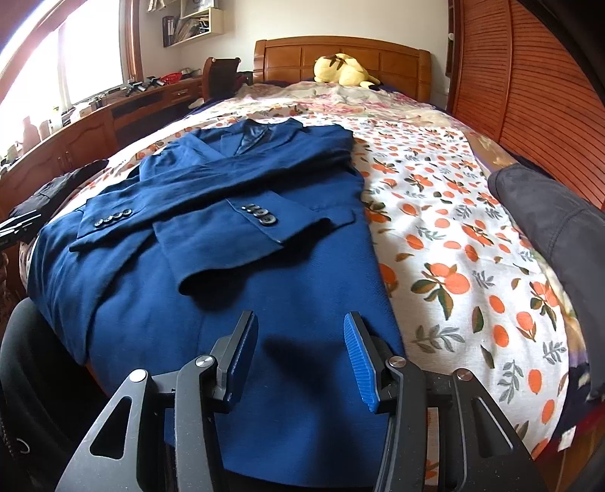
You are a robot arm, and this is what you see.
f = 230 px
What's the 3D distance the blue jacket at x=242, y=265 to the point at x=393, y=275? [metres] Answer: 0.107 meters.
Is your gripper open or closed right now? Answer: It is open.
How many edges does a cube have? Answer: Twelve edges
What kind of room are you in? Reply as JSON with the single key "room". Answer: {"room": "bedroom"}
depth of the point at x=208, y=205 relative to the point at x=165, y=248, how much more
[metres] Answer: 0.060 meters.
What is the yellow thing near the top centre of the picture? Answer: It looks like a yellow plush toy.
